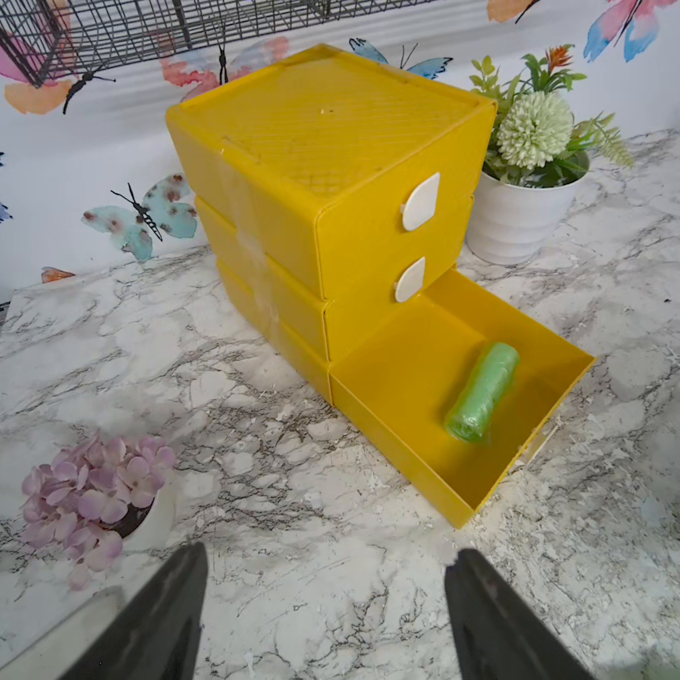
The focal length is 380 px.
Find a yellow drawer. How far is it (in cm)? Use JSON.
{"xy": [331, 154], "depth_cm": 25.9}
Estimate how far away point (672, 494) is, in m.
0.329
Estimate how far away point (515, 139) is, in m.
0.360
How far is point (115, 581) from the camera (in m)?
0.325
